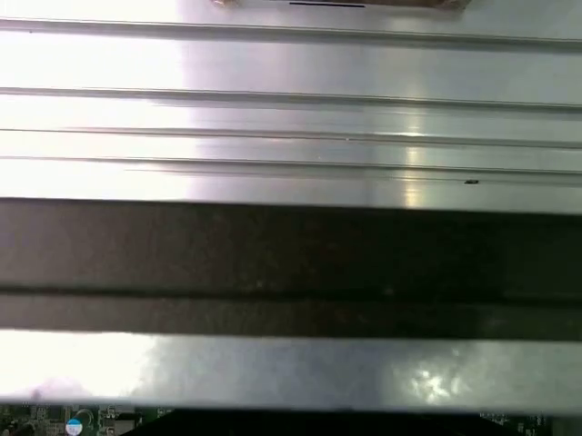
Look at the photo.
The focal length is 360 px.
The point at (172, 147) — depth? No need to be exact. Answer: 0.21 m.
How far off is the point at (172, 147) from the point at (383, 178)? No need to be exact. Answer: 0.12 m.
depth from camera for the point at (519, 163)
No need to be exact. Answer: 0.21 m.
From where this photo was taken, how far away is the point at (426, 130)? No need to be exact. Answer: 0.21 m.
Based on this photo, what's the distance between the point at (44, 47) and the point at (426, 130)? No need to be exact. Answer: 0.22 m.
How much distance separates the camera from the point at (44, 47)? No need to be exact. Answer: 0.20 m.
Is the gap between the camera and the point at (383, 178) smaller than 0.09 m? Answer: No.
How far would I have to move to get from the point at (544, 17) to the point at (245, 145) in a straight line? No need to be exact. Answer: 0.19 m.
